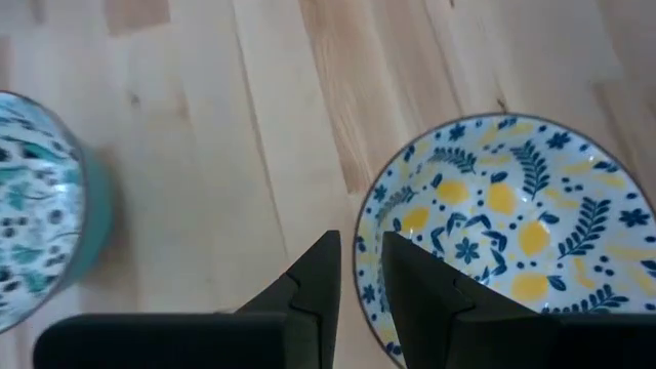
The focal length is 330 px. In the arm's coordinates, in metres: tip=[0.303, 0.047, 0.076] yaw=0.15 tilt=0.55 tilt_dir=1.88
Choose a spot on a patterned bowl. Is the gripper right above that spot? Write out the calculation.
Patterned bowl: pixel (514, 199)
Spot straight below the gripper: (362, 245)
Gap right in the image ≈ 0.079 m
Gap up in the image ≈ 0.025 m
Image right, in the arm's axes = (cos(yaw), sin(yaw)) = (cos(0.15), sin(0.15)) = (0.989, 0.149)
Image up, in the arm's axes = (-sin(yaw), cos(yaw)) = (-0.149, 0.989)
Move = gap right · image right + gap up · image up = 0.079 · (0.989, 0.149) + 0.025 · (-0.149, 0.989) = (0.074, 0.036) m
Goal = tip + move = (0.303, 0.047) + (0.074, 0.036) = (0.377, 0.083) m
Length of the move = √(0.074² + 0.036²) = 0.082 m
Lined up (within 0.02 m)? 0.082 ≥ 0.02, so no
